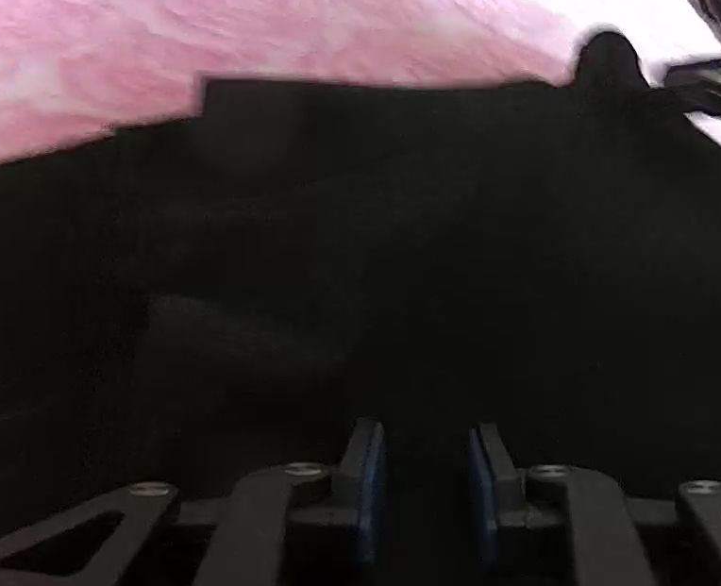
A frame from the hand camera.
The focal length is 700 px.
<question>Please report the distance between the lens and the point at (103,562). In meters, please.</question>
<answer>0.071 meters.</answer>
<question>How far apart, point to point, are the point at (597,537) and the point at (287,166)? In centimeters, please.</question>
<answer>19.2 centimeters.</answer>
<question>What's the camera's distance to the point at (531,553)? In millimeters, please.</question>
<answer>89 millimeters.</answer>
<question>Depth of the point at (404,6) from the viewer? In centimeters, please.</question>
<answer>47.8 centimeters.</answer>
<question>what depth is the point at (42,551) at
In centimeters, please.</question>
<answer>7.6 centimeters.</answer>
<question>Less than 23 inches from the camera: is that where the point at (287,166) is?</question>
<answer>Yes.</answer>
